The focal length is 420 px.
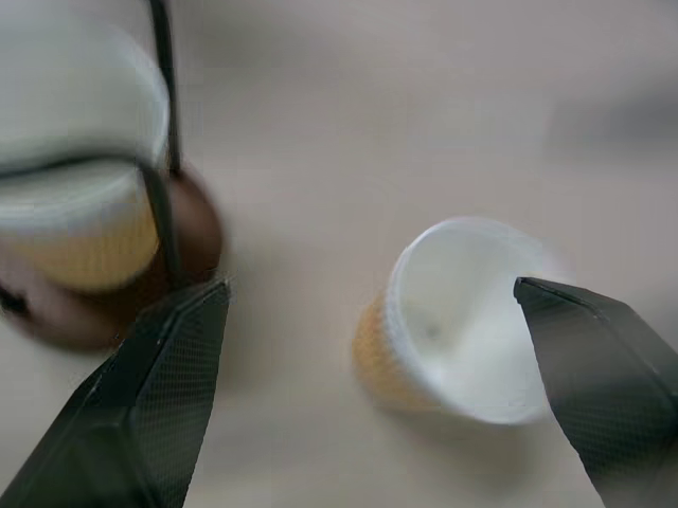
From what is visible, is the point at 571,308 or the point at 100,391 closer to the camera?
the point at 100,391

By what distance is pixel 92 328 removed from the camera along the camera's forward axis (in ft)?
0.59

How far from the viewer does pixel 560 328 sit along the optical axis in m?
0.08

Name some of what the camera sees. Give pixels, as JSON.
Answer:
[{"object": "cup", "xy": [466, 319]}]

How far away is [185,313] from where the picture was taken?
75 mm

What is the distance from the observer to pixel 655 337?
0.07 m

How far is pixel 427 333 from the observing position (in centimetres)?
21.0

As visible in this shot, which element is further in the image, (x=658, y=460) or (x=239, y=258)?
(x=239, y=258)

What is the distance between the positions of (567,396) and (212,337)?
0.07 metres

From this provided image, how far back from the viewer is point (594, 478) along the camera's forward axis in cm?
7.2

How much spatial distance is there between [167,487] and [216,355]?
0.096 feet

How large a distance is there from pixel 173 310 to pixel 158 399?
17 millimetres

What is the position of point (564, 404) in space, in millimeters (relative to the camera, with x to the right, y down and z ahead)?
(45, 30, 81)

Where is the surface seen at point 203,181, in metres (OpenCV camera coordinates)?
(-0.068, -0.038, 0.221)

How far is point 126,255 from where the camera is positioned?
15.9cm

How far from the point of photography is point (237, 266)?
0.21m

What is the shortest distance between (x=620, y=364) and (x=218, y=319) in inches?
2.99
